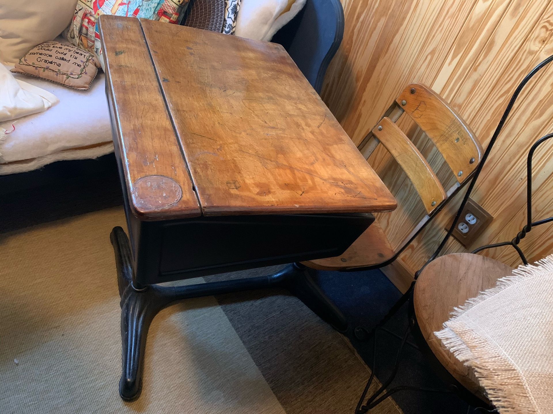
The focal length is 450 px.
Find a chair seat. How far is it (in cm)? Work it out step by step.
Location: (448, 296)
Endpoints: (445, 367), (459, 253)
Span in the image = sqrt((459 - 445)**2 + (367 - 253)**2) = 115 px
True span ~ 22.0 cm
Depth = focal length * true span / span in the image = 450 * 22.0 / 115 = 86.1 cm
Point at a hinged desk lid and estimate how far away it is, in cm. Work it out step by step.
Location: (228, 126)
Endpoints: (104, 55), (387, 210)
Span in the image = sqrt((387 - 104)**2 + (210 - 55)**2) = 323 px
True span ~ 56.8 cm
Depth = focal length * true span / span in the image = 450 * 56.8 / 323 = 79.1 cm
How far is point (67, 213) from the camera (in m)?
1.238
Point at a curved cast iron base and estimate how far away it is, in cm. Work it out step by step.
Location: (165, 296)
Endpoints: (121, 316), (319, 288)
Span in the image = sqrt((319 - 121)**2 + (316 - 288)**2) = 200 px
True span ~ 48.7 cm
Depth = focal length * true span / span in the image = 450 * 48.7 / 200 = 109.6 cm
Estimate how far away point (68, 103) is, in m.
1.049
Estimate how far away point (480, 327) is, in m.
0.637
